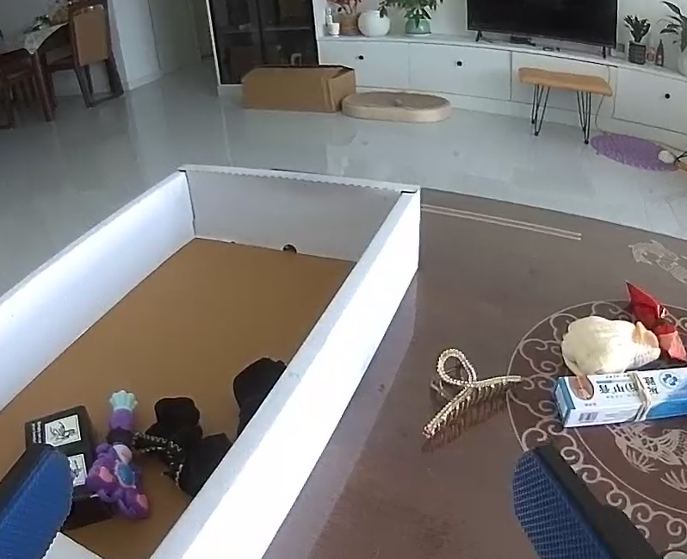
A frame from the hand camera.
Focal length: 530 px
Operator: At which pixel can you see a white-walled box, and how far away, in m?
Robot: 327,321, 0.38 m
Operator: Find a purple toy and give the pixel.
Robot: 120,458
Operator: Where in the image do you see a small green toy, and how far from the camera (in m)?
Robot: Small green toy not visible
